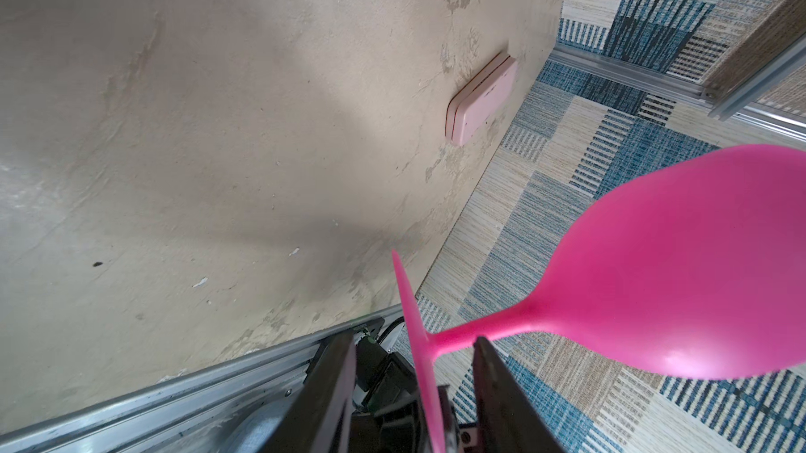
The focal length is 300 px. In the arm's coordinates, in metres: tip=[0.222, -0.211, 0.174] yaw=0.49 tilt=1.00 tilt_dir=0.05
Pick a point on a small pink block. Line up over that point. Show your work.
Small pink block: at (484, 94)
Where the gripper would land: (165, 149)
Offset right in the picture ≈ 0.333 m
Offset up in the picture ≈ -0.129 m, ignoring height (the point only appears above the landing spot because of the viewpoint)
Picture right, in the arm's axes = (cos(yaw), sin(yaw)) = (cos(0.49), sin(0.49)) = (0.882, 0.471)
Picture up, in the arm's axes = (-sin(yaw), cos(yaw)) = (-0.471, 0.882)
Move = offset right · picture right + offset up · picture up = 0.333 · (0.882, 0.471) + (-0.129) · (-0.471, 0.882) = (0.354, 0.043) m
Goal = tip + move = (0.222, -0.211) + (0.354, 0.043) = (0.576, -0.168) m
Distance to move = √(0.354² + 0.043²) = 0.357 m
Lined up already (within 0.02 m)? 0.357 ≥ 0.02, so no
